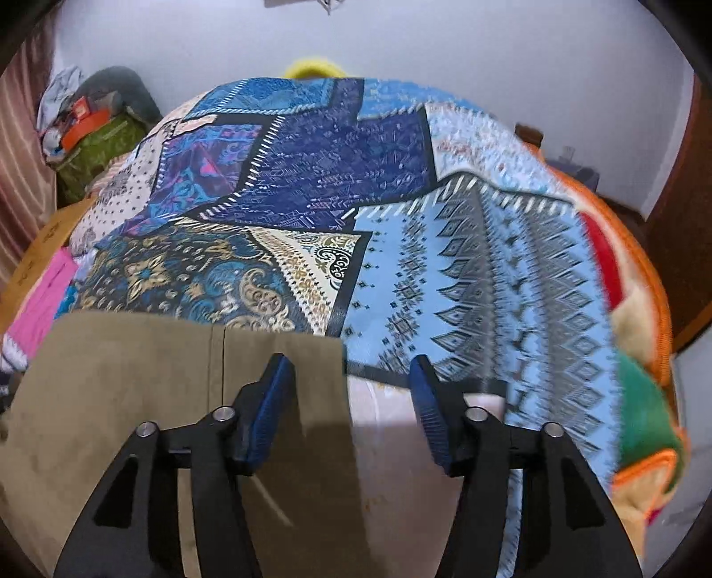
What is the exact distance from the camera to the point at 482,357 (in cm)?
12.3

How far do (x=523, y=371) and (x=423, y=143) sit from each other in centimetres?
21.5

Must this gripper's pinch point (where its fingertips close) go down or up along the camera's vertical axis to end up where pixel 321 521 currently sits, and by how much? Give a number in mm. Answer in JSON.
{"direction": "down", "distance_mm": 64}

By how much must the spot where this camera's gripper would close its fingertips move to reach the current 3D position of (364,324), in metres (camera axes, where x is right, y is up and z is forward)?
(0.008, 0.021, 0.016)

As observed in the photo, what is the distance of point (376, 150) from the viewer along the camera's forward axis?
0.26 meters

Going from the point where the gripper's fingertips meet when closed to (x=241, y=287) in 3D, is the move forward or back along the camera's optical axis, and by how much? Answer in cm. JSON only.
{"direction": "forward", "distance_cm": 2.1}

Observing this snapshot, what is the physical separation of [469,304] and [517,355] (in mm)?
39

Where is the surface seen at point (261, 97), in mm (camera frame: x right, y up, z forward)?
(-155, 356, 386)

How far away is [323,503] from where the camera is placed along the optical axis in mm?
95

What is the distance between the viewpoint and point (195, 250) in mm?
158

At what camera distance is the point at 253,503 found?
8.9 centimetres

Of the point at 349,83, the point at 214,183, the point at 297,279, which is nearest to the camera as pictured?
the point at 297,279

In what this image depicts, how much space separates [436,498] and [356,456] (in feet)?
0.14

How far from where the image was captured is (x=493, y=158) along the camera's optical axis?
19.5 centimetres

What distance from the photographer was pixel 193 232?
17.3 cm

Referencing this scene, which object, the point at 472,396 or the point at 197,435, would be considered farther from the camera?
the point at 472,396

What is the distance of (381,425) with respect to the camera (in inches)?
4.59

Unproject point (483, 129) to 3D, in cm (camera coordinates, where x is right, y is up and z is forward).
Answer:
(14.1, 17.3, 22.5)

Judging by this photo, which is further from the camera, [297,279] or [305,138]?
[305,138]

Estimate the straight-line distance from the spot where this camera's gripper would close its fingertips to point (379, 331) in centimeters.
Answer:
2.7

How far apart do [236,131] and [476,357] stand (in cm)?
42.5

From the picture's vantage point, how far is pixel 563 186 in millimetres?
173

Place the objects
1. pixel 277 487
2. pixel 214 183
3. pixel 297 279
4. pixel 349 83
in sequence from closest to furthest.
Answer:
pixel 277 487 < pixel 297 279 < pixel 214 183 < pixel 349 83

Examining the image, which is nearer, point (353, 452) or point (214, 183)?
point (353, 452)

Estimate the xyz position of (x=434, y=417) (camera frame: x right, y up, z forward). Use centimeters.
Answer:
(2.9, -4.1, 8.3)

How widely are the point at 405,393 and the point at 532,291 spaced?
95 millimetres

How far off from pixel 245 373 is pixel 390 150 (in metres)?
0.24
